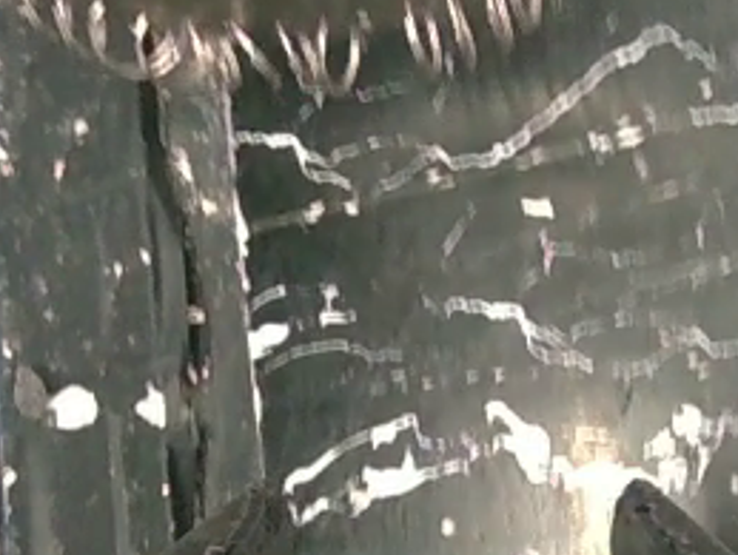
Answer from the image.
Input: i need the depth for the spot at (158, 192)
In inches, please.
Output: around 14.0 inches
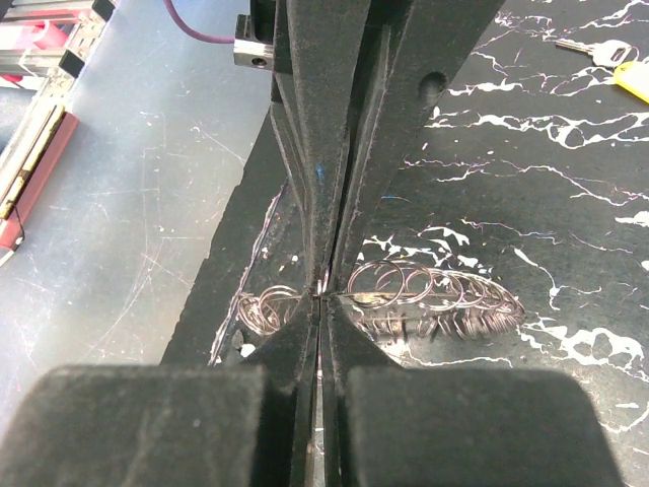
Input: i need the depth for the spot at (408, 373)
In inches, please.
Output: around 1.3 inches
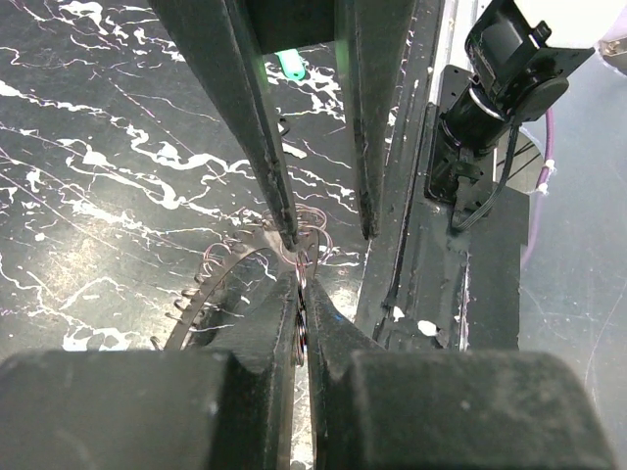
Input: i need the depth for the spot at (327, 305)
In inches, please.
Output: around 4.3 inches
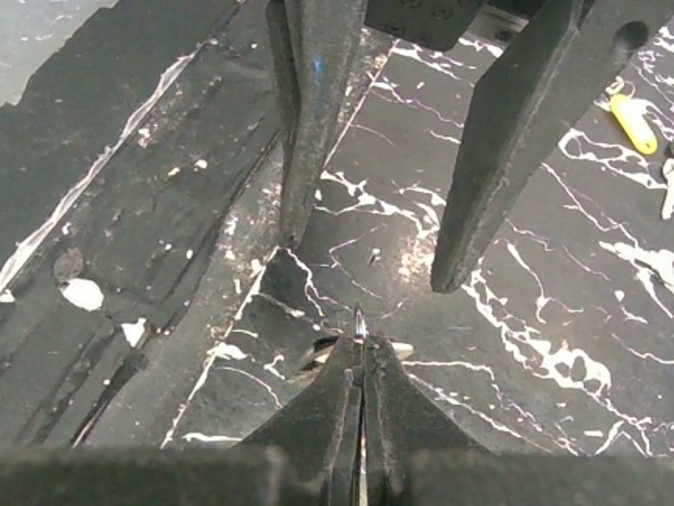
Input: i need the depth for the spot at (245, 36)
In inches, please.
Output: around 14.7 inches
